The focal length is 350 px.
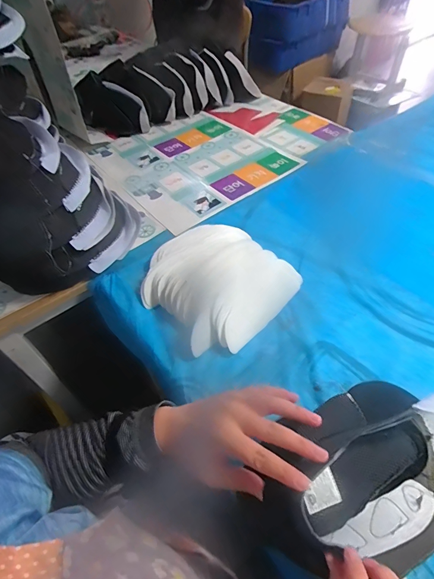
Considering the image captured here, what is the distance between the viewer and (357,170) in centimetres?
82.7

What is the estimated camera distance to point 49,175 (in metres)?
0.523

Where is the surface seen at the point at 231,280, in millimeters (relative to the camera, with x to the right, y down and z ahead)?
(24, -15, 568)

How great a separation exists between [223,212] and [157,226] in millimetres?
148

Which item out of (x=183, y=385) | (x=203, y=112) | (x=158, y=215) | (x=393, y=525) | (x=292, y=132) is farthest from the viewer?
(x=203, y=112)

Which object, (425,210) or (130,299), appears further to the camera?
(425,210)

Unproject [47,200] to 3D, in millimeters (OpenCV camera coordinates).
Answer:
(-250, -132, 512)

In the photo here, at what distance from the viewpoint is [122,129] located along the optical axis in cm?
103.8

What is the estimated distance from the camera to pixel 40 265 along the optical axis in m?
0.571

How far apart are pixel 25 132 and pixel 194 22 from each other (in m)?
1.270

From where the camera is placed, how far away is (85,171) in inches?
23.99

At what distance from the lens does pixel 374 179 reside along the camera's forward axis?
790mm

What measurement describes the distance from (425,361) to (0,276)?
2.195ft

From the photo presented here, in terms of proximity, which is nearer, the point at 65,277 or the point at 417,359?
the point at 417,359

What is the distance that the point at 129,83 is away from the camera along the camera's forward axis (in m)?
0.967

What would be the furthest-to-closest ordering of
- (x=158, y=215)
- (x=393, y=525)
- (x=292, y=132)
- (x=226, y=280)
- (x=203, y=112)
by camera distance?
(x=203, y=112) → (x=292, y=132) → (x=158, y=215) → (x=226, y=280) → (x=393, y=525)

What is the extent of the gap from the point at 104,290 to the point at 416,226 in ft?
1.994

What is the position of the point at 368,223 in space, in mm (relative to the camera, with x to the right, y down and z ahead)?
(301, -130, 689)

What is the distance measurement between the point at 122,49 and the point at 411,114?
3.786 ft

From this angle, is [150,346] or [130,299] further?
[130,299]

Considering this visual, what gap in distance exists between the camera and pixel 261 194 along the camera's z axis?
31.66 inches

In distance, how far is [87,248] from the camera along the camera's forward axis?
608 millimetres

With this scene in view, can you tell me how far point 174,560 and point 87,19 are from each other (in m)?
2.479
